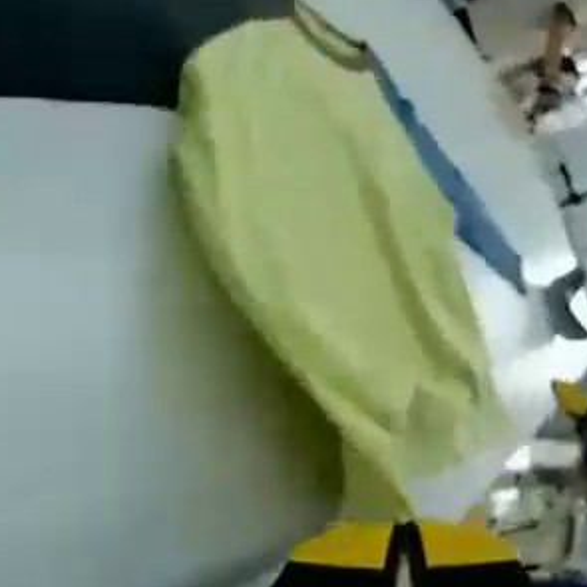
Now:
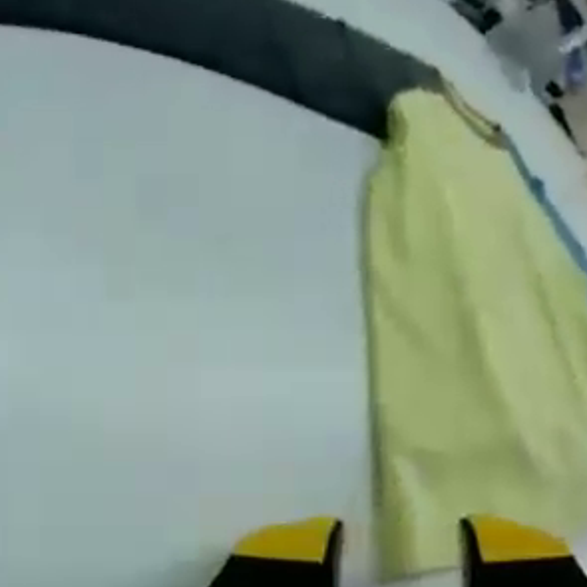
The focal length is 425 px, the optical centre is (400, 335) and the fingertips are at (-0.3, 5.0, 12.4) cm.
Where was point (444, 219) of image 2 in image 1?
[267, 161]
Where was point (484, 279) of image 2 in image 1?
[314, 222]
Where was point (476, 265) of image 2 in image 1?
[304, 208]
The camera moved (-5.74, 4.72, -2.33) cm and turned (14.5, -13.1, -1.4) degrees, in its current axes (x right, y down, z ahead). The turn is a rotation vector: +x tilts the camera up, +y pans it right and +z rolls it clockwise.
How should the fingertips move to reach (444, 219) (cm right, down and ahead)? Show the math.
In image 1: (267, 161)
Lens distortion: too large to triangulate
Estimated depth ≈ 25.0 cm
Right of the camera ≈ 2.7 cm
Down from the camera ≈ -7.0 cm
Offset = (right, down, depth) − fingertips = (2.7, -7.0, 25.0) − (-0.3, 5.0, 12.4) = (3.0, -12.0, 12.6) cm
Between the fingers? no
